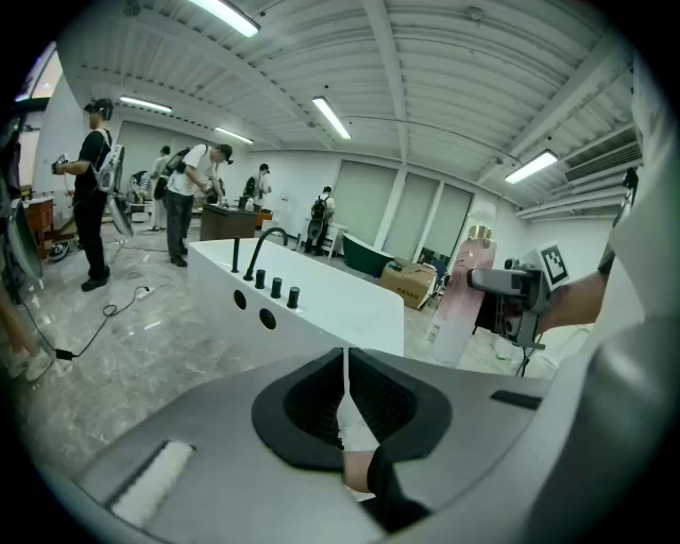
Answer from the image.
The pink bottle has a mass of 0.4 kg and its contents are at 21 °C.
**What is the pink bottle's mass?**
0.4 kg

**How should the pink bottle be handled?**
grip gently and keep upright

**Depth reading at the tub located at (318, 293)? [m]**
0.84

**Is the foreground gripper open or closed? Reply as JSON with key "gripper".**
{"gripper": "closed"}

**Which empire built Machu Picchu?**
The Inca Empire built Machu Picchu.

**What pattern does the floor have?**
grey marble-like veining

